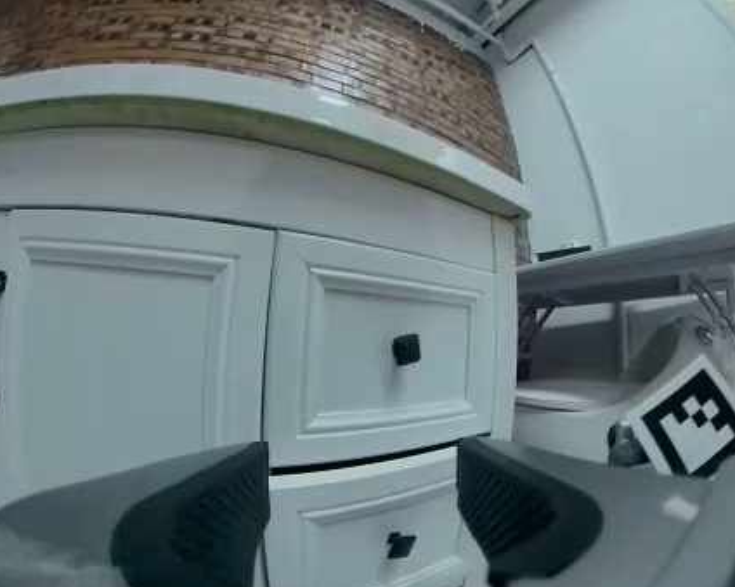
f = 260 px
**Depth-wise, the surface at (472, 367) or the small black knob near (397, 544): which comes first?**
the small black knob near (397, 544)

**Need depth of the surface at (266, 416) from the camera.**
approx. 20.8 cm

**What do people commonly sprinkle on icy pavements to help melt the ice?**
Salt

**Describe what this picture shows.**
A gripper with two dark textured fingertips faces a white cabinet with drawers and black knobs, with a brick wall behind it and a black-and-white square marker to the right.

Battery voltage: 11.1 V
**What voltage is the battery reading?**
11.1 V

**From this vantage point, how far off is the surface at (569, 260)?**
approx. 49.1 cm

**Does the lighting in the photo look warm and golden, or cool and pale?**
The lighting looks cool and pale.

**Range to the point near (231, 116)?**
approx. 20.5 cm

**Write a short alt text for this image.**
Gripper in front of a white cabinet with black knobs and a brick wall behind.

